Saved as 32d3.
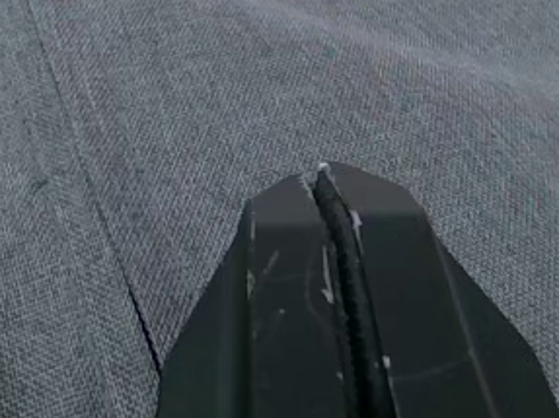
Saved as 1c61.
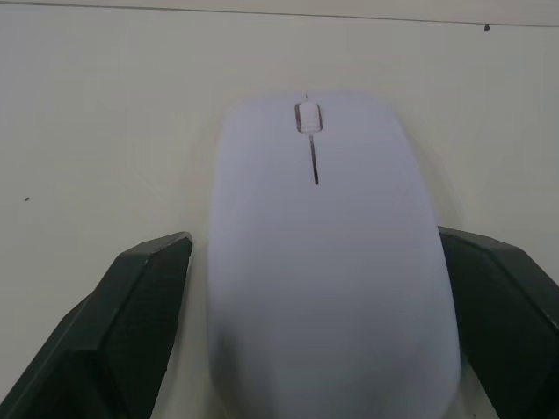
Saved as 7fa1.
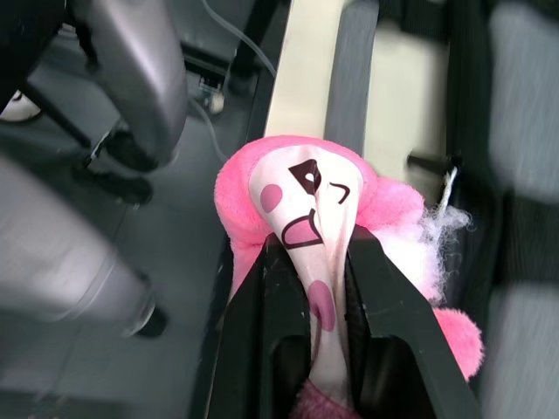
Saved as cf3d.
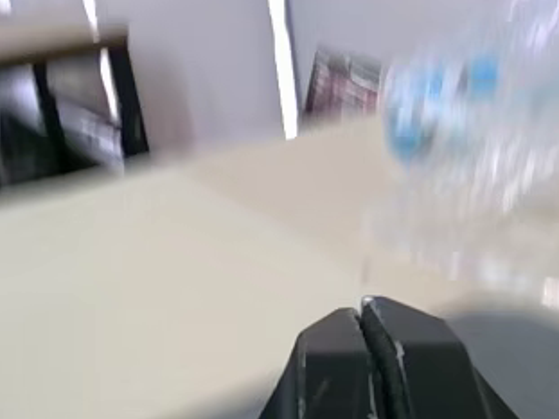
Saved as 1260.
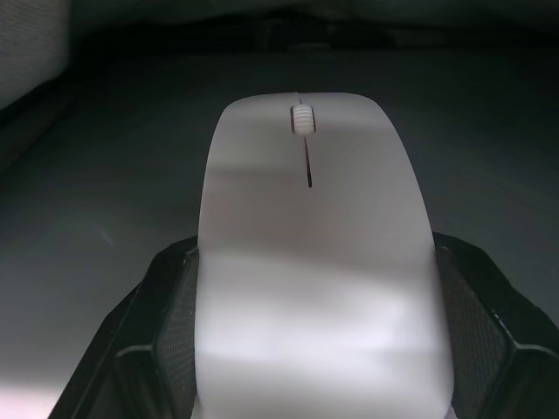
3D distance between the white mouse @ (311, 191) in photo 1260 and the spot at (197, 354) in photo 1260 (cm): 4.5
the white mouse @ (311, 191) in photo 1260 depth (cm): 8.6
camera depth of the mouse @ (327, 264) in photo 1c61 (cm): 7.7
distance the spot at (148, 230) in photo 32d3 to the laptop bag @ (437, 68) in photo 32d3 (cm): 6.3
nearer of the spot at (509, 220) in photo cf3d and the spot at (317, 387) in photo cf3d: spot at (317, 387) in photo cf3d
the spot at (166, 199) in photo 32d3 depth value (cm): 10.3
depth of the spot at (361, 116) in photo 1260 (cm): 10.5
